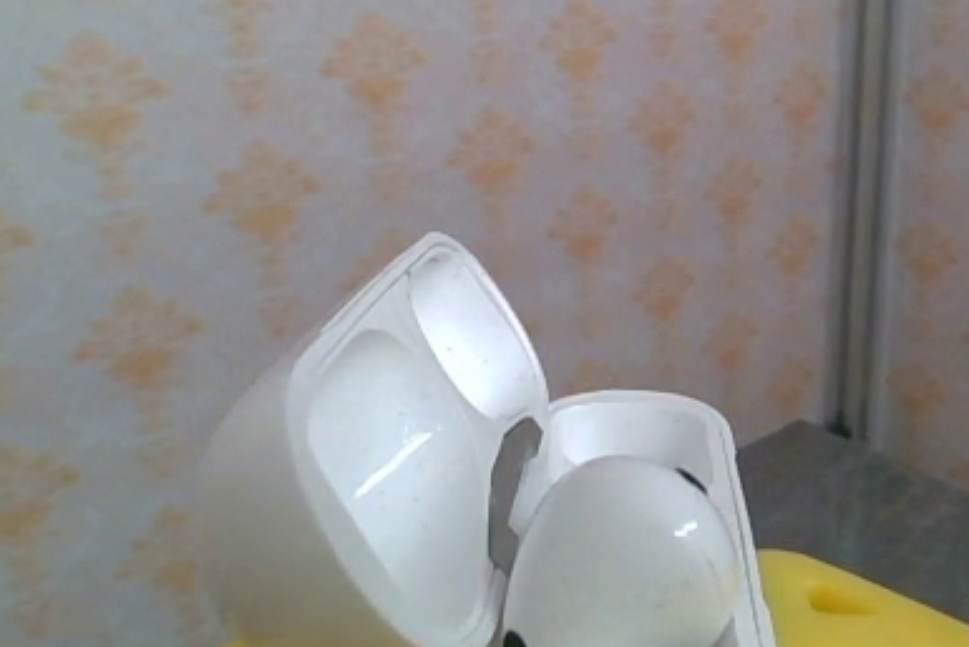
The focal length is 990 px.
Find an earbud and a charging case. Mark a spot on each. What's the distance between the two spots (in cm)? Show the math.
Earbud: at (627, 580), depth ≈ 6.4 cm
Charging case: at (343, 512), depth ≈ 5.9 cm
Offset across the image ≈ 1.8 cm
Depth offset = 6.4 − 5.9 = 0.5 cm
Total distance = √(offset across the image² + depth offset²) = √(1.8² + 0.5²) = 1.9 cm
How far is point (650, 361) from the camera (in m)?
0.74
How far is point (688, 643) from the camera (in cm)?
6.5
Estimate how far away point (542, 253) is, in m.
0.65
